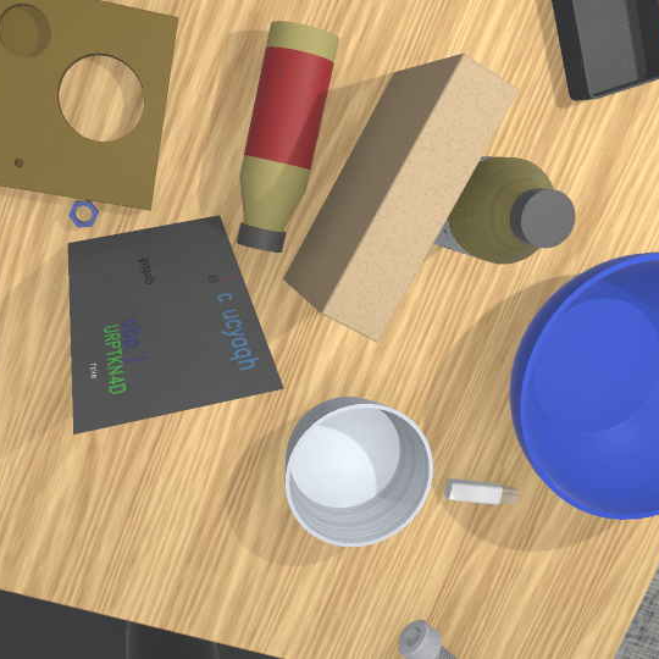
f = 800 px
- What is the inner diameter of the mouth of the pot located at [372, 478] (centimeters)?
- 9.8 cm
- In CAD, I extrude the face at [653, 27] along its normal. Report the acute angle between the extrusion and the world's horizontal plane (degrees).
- 0 degrees
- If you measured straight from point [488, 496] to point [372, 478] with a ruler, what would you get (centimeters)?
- 9.0 cm
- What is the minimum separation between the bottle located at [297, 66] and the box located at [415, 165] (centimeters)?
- 1.4 cm
